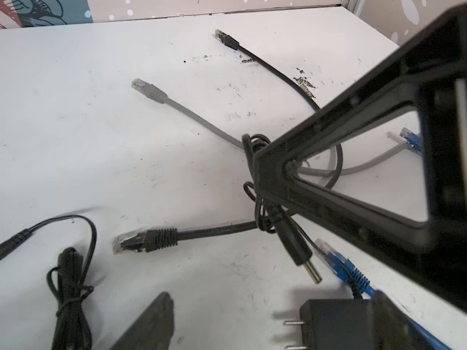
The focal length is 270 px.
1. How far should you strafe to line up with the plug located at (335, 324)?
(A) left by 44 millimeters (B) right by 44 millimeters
B
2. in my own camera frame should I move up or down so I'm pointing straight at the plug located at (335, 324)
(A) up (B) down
B
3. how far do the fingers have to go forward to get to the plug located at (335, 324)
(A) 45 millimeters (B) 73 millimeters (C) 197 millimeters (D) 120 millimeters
A
